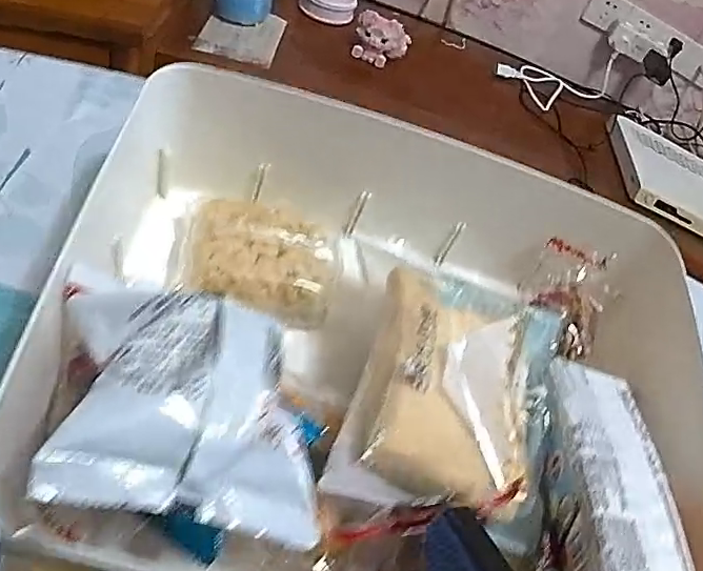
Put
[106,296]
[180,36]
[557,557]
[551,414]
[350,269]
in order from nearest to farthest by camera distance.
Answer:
1. [106,296]
2. [557,557]
3. [551,414]
4. [350,269]
5. [180,36]

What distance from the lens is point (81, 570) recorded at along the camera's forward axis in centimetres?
17.2

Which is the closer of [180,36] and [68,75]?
[68,75]

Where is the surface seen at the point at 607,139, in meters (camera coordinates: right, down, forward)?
(0.524, -0.294, 1.210)

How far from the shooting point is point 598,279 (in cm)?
38.6

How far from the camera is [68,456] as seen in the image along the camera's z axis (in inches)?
6.53

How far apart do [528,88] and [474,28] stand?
174 millimetres

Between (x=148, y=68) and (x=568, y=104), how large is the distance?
2.686 feet

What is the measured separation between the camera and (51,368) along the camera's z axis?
222 mm

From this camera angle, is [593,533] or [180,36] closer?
[593,533]

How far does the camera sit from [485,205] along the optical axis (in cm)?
36.2

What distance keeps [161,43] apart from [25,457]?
824mm

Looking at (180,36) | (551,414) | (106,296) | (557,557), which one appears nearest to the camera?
(106,296)

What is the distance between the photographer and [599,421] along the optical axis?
1.002 feet

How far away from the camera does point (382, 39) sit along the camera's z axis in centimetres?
107.7

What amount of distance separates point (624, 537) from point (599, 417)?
7.5 centimetres

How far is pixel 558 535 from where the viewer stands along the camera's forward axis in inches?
10.75

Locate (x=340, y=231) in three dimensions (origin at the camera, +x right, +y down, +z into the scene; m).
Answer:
(-0.006, -0.031, 0.381)

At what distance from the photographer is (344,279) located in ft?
1.219

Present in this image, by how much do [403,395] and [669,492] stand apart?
14.7 cm

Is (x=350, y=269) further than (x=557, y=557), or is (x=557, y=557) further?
(x=350, y=269)

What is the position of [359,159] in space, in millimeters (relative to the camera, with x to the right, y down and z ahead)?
(6, -68, 348)

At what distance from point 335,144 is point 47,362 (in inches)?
7.51
